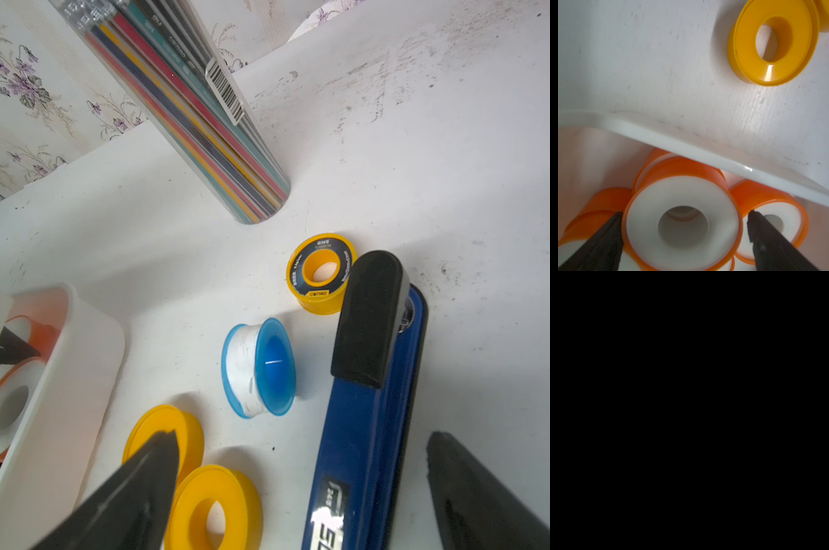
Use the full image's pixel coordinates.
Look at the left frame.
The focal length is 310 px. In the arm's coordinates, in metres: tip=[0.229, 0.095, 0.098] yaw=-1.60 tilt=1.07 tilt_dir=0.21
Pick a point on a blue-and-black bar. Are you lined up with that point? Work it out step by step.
Blue-and-black bar: pixel (367, 405)
Going straight down, the gripper lands at: (343, 459)
Offset right in the picture ≈ 0.013 m
Offset up in the picture ≈ 0.019 m
Picture right, in the arm's axes = (cos(yaw), sin(yaw)) = (cos(-1.60), sin(-1.60)) = (-0.029, -1.000)
Picture up, in the arm's axes = (-sin(yaw), cos(yaw)) = (1.000, -0.029)
Move = offset right · picture right + offset up · picture up = 0.013 · (-0.029, -1.000) + 0.019 · (1.000, -0.029) = (0.019, -0.014) m
New position = tip + move = (0.229, 0.095) + (0.019, -0.014) = (0.248, 0.081) m
Distance to move = √(0.019² + (-0.014)²) = 0.024 m
Lined up (within 0.02 m)? 0.024 ≥ 0.02, so no
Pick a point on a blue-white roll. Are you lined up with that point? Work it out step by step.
Blue-white roll: pixel (257, 366)
Going straight down, the gripper lands at: (343, 459)
Offset right in the picture ≈ -0.044 m
Offset up in the picture ≈ 0.042 m
Picture right, in the arm's axes = (cos(yaw), sin(yaw)) = (cos(-1.60), sin(-1.60)) = (-0.029, -1.000)
Picture up, in the arm's axes = (-sin(yaw), cos(yaw)) = (1.000, -0.029)
Move = offset right · picture right + offset up · picture up = -0.044 · (-0.029, -1.000) + 0.042 · (1.000, -0.029) = (0.043, 0.043) m
New position = tip + move = (0.229, 0.095) + (0.043, 0.043) = (0.272, 0.138) m
Distance to move = √(0.043² + 0.043²) = 0.061 m
Lined up (within 0.02 m)? 0.061 ≥ 0.02, so no
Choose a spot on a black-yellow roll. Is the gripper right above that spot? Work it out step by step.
Black-yellow roll: pixel (322, 273)
Going straight down, the gripper lands at: (343, 459)
Offset right in the picture ≈ -0.017 m
Offset up in the picture ≈ 0.113 m
Picture right, in the arm's axes = (cos(yaw), sin(yaw)) = (cos(-1.60), sin(-1.60)) = (-0.029, -1.000)
Picture up, in the arm's axes = (-sin(yaw), cos(yaw)) = (1.000, -0.029)
Move = offset right · picture right + offset up · picture up = -0.017 · (-0.029, -1.000) + 0.113 · (1.000, -0.029) = (0.113, 0.014) m
New position = tip + move = (0.229, 0.095) + (0.113, 0.014) = (0.342, 0.109) m
Distance to move = √(0.113² + 0.014²) = 0.114 m
Lined up (within 0.02 m)? 0.114 ≥ 0.02, so no
